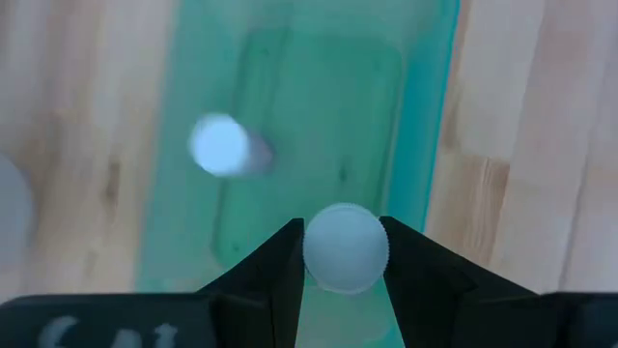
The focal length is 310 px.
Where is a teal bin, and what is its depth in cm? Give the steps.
Location: (323, 71)
Edge pixels: (160, 125), (432, 165)
Apparent size = sqrt((432 - 160)**2 + (165 - 125)**2) = 275 px
True size ~ 18.7 cm
Distance = focal length * true size / apparent size = 310 * 18.7 / 275 = 21.1 cm
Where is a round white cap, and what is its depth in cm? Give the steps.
Location: (219, 145)
Edge pixels: (189, 144), (249, 144)
Apparent size = 249 - 189 = 60 px
True size ~ 2.9 cm
Distance = focal length * true size / apparent size = 310 * 2.9 / 60 = 15.0 cm
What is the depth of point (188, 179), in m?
0.215
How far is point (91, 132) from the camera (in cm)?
22.0
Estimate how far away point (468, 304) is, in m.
0.054
